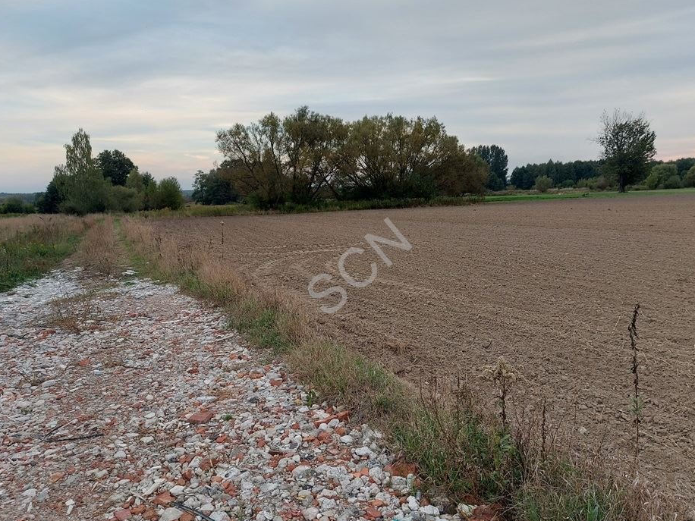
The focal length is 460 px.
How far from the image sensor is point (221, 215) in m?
54.4

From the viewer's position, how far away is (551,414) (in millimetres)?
4649

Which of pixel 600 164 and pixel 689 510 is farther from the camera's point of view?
pixel 600 164

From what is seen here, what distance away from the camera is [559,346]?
6648 mm

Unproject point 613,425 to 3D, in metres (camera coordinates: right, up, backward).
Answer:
(2.62, -1.63, -4.41)

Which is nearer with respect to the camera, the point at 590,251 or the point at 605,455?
the point at 605,455

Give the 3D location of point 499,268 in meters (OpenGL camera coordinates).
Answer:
(4.47, -0.22, -13.29)

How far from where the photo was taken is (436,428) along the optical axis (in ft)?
12.5

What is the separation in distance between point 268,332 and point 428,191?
173 ft

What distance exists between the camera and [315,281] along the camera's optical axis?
13071mm

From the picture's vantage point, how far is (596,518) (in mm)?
2788

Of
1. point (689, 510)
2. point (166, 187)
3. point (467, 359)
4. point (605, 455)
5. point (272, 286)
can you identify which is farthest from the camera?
point (166, 187)

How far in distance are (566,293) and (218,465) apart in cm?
825

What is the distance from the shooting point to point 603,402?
488 centimetres

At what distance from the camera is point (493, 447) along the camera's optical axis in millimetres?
3413

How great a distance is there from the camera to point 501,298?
967 cm

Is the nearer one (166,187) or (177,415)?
(177,415)

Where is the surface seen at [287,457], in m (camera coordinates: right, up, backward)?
(-0.52, -1.73, -4.01)

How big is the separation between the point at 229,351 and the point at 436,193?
5457 centimetres

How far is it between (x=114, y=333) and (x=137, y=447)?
440 centimetres

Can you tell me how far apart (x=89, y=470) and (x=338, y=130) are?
54.4 m

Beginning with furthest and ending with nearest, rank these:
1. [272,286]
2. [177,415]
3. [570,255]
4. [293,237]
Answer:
[293,237], [570,255], [272,286], [177,415]

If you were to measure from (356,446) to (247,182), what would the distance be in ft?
174
